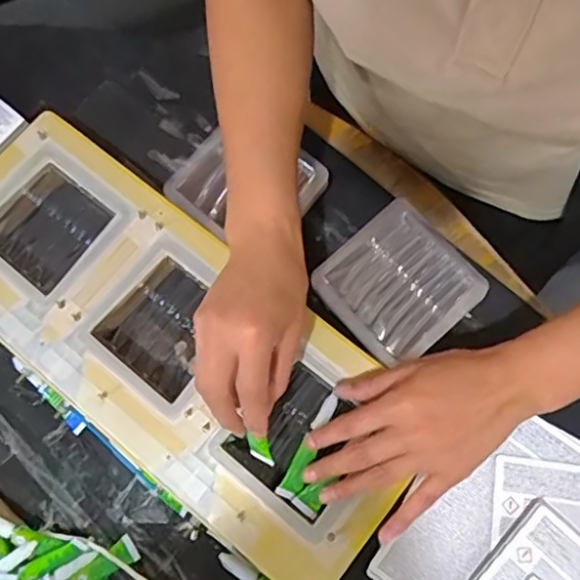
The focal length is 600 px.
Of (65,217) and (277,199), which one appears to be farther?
(65,217)

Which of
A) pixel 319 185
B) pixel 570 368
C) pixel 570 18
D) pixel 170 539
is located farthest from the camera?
pixel 319 185

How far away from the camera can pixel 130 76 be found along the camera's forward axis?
566 millimetres

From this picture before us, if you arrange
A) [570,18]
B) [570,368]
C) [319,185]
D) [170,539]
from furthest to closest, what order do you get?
1. [319,185]
2. [170,539]
3. [570,368]
4. [570,18]

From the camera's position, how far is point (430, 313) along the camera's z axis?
480 mm

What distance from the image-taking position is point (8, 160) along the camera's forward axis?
513mm

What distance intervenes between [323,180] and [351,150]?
66mm

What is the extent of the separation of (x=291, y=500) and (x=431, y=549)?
114 mm

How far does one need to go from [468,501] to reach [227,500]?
0.18 meters

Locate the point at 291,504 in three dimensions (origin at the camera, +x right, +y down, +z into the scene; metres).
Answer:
(0.001, 0.155, 0.438)

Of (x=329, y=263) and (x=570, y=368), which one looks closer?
(x=570, y=368)

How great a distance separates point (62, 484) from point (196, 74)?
38.4 centimetres

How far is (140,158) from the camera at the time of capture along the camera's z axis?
1.787 feet

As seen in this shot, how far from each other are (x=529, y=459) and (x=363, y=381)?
14.9cm

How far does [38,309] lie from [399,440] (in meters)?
0.30

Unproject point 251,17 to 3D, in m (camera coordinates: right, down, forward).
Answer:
(-0.025, -0.177, 0.392)

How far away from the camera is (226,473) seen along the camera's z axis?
0.44 metres

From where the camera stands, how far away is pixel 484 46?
0.952 ft

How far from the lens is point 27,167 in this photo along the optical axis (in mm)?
512

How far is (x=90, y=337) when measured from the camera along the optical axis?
0.47 metres

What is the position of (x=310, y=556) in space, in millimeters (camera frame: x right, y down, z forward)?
(14, 186, 423)

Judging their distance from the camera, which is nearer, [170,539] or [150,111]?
[170,539]

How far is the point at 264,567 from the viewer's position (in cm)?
42.1
